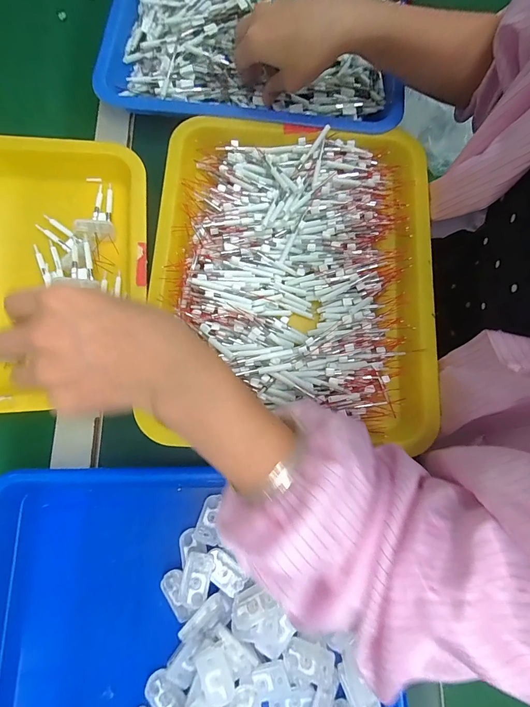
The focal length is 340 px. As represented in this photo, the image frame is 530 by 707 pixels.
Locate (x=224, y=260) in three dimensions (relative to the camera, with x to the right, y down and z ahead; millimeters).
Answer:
(-38, -87, 314)

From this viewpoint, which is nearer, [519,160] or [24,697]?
[519,160]

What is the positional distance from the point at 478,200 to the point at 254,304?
7.91 inches

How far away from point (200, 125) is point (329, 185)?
0.149 m

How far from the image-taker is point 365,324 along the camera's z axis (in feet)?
1.022

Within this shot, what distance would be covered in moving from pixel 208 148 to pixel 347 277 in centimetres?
20.3

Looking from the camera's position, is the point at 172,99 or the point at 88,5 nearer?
the point at 172,99

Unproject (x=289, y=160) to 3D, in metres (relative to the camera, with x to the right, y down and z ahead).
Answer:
(0.026, -0.207, 0.359)

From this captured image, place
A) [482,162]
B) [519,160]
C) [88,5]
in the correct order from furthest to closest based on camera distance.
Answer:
[88,5], [482,162], [519,160]

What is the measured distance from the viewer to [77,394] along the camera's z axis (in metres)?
0.181

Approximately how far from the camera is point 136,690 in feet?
0.858

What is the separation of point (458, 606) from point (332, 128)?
0.396 m

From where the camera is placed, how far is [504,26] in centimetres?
26.0

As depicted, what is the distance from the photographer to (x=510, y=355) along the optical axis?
0.685ft

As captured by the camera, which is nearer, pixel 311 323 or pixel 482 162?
pixel 482 162

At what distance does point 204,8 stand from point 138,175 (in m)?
0.207

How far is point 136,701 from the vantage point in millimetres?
259

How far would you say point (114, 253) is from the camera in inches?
13.36

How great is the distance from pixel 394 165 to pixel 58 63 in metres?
0.704

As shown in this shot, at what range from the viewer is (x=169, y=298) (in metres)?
0.310

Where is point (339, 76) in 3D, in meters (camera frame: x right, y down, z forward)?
(0.079, -0.293, 0.355)

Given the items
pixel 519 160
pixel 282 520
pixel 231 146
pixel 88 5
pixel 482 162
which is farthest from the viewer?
pixel 88 5

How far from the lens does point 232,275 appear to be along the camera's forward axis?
314 millimetres
